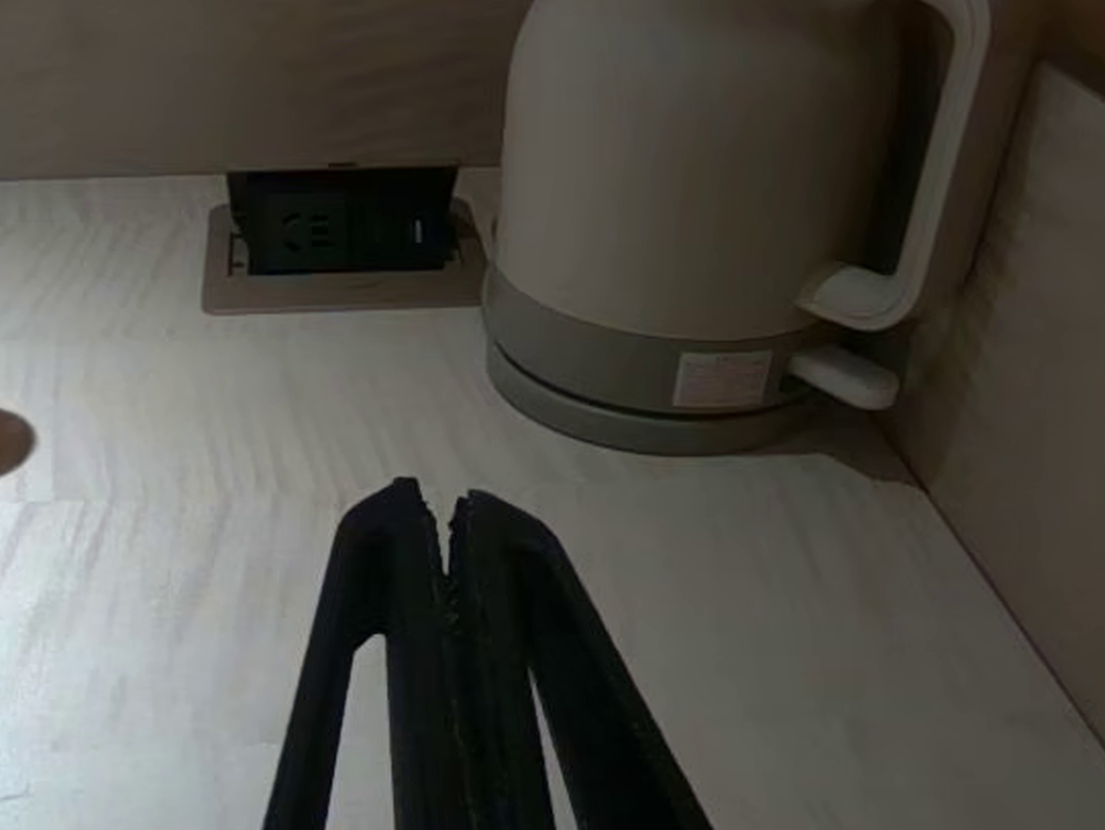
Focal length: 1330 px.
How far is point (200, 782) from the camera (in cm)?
37.1
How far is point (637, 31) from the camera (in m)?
0.428
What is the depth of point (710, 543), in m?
0.459
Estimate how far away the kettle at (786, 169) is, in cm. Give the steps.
Actual span ≈ 16.7 cm
Edge pixels: (507, 118), (986, 207)
Apparent span = √((986 − 507)² + (207 − 118)²) = 487 px
Depth = focal length × actual span / apparent span = 1330 × 16.7 / 487 = 45.6 cm
